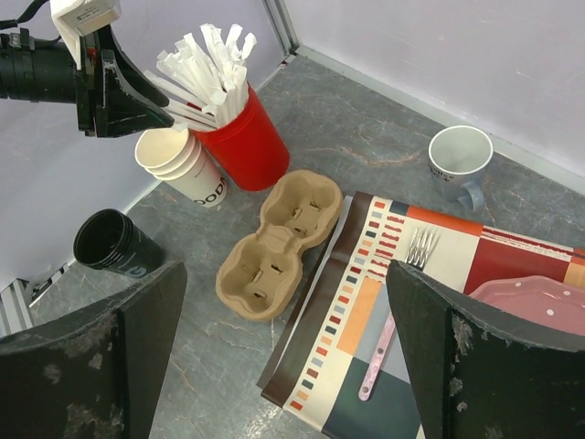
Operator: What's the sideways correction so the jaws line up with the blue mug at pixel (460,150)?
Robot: right by 212 mm
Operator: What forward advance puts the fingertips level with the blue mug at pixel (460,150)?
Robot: 266 mm
